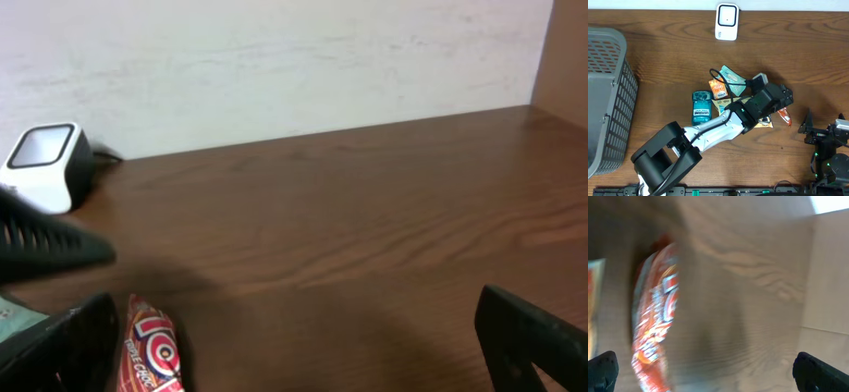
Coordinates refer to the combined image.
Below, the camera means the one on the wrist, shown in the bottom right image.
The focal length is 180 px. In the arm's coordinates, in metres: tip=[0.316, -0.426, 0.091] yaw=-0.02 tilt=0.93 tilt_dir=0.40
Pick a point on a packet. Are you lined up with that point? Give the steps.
Packet: at (655, 314)
Where the gripper would land if it went straight down: (616, 327)
Gap right in the picture: about 0.019 m
Gap up in the picture: about 0.013 m
Picture right, in the arm's axes = (cos(yaw), sin(yaw)) = (cos(-0.02), sin(-0.02)) = (1.000, -0.020)
Picture up, in the arm's axes = (-sin(yaw), cos(yaw)) = (0.020, 1.000)
Move = gap right * picture right + gap up * picture up = 0.019 * (1.000, -0.020) + 0.013 * (0.020, 1.000) = (0.019, 0.013) m
Goal = tip + move = (0.316, -0.426) + (0.019, 0.013) = (0.335, -0.413) m
Distance to move = sqrt(0.019^2 + 0.013^2) = 0.023 m
Lined up (within 0.02 m)? 0.023 >= 0.02, so no
